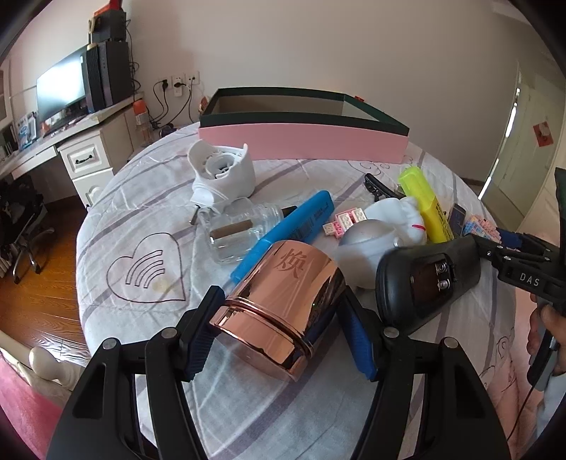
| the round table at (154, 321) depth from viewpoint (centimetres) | 10.6 |
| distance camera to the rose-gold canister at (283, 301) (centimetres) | 8.3 |
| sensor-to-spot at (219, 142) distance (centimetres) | 22.8 |
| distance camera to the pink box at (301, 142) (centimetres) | 24.4 |
